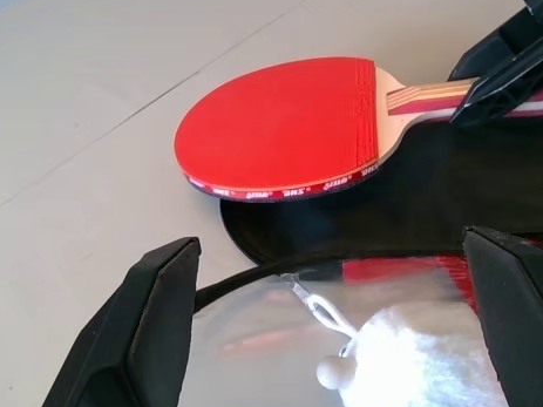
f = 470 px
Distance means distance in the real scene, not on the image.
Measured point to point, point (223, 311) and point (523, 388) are 216 mm apart.
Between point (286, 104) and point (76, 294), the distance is 197 mm.
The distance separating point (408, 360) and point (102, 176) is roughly 317 mm.
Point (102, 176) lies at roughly 414 mm from the camera.
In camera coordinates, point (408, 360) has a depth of 187 mm.
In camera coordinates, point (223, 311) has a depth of 284 mm.
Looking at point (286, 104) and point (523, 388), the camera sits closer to point (523, 388).
